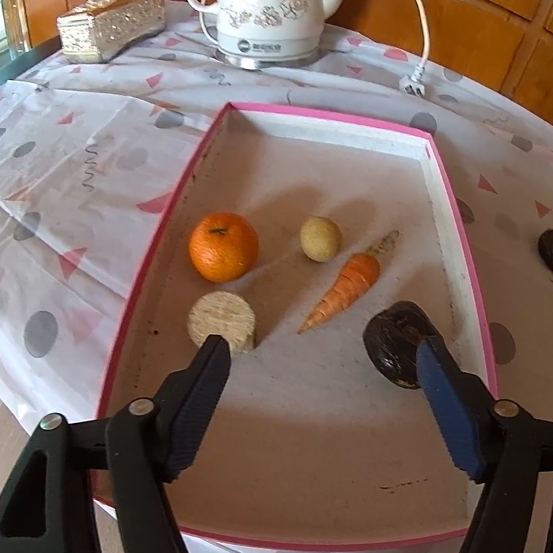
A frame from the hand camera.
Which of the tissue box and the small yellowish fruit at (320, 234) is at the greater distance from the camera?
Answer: the tissue box
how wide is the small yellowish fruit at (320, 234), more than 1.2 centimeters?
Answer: yes
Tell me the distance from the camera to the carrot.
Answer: roughly 18.8 centimeters
